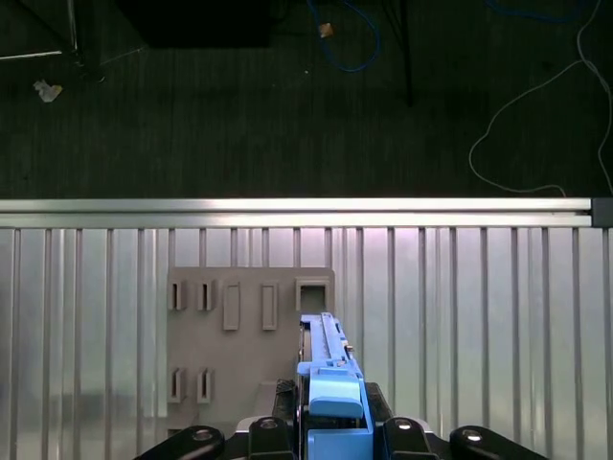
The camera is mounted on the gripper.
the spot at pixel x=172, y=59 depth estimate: 130.2 cm
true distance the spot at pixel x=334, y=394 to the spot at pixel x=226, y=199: 38.8 cm
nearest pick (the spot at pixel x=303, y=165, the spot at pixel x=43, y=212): the spot at pixel x=43, y=212
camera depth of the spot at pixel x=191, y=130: 129.6 cm
